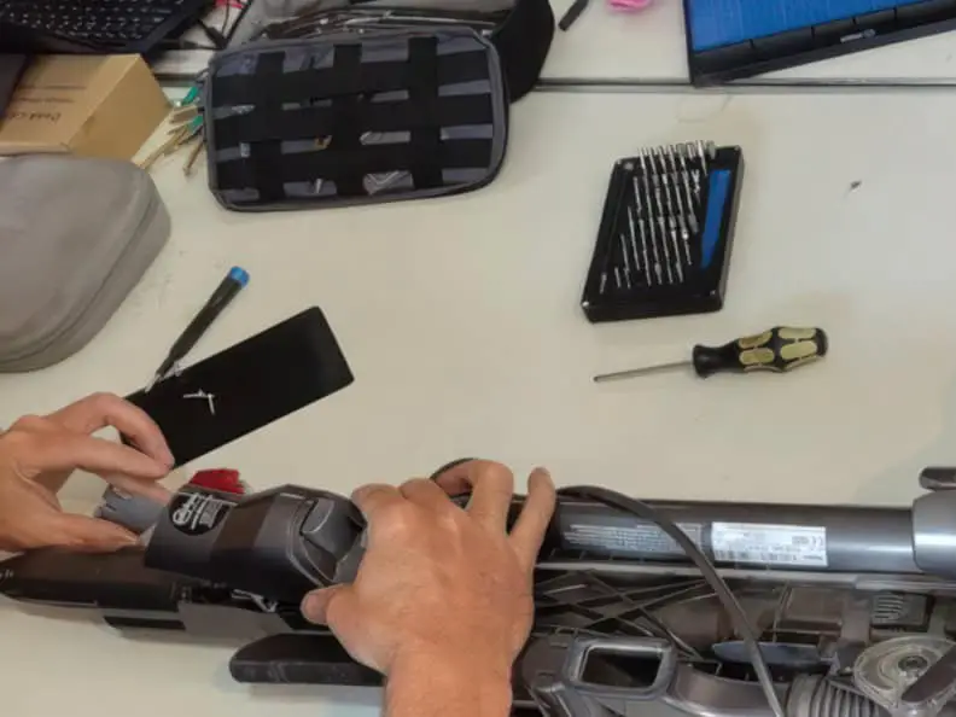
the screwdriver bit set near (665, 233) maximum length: 0.17 m
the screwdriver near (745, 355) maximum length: 0.18 m
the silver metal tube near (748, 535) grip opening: 0.04 m
